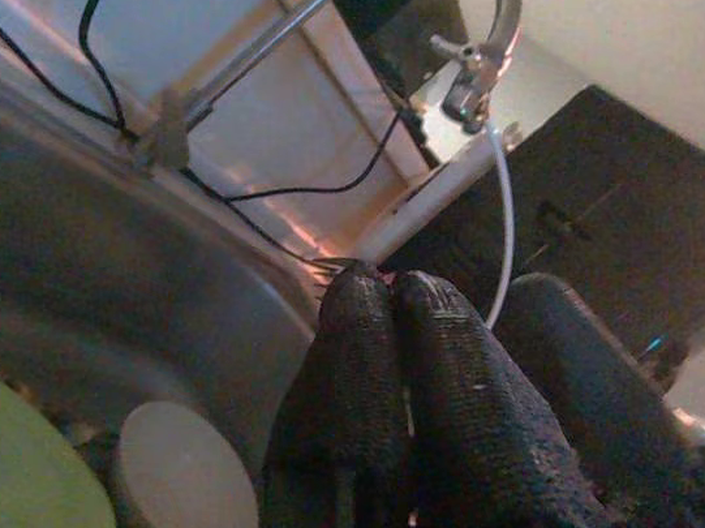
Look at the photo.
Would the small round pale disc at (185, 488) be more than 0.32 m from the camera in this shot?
yep
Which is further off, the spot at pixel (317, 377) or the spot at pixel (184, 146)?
spot at pixel (184, 146)
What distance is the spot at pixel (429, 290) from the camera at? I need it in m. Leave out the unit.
0.083
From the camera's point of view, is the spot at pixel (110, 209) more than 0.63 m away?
nope
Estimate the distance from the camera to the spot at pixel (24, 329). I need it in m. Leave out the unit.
0.441
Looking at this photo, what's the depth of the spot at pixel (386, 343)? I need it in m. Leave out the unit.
0.073
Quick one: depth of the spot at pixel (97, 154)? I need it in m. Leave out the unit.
0.412
